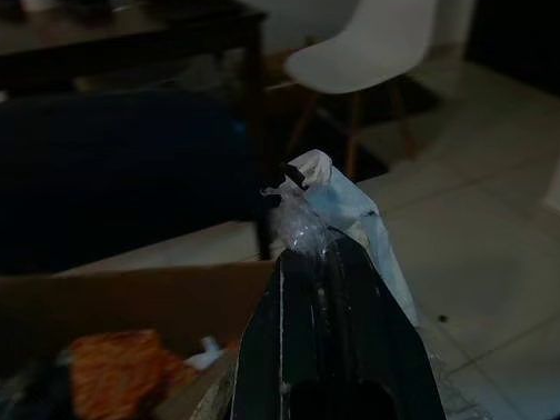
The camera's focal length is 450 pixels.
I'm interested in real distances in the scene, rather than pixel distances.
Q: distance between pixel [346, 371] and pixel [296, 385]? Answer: 0.9cm.
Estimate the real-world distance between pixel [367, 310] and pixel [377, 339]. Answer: 0.6cm.
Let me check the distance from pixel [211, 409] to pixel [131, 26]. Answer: 95.9cm.
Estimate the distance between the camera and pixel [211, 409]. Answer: 8.1cm.
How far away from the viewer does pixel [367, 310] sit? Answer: 7.7cm.
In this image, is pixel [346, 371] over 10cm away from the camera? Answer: No.
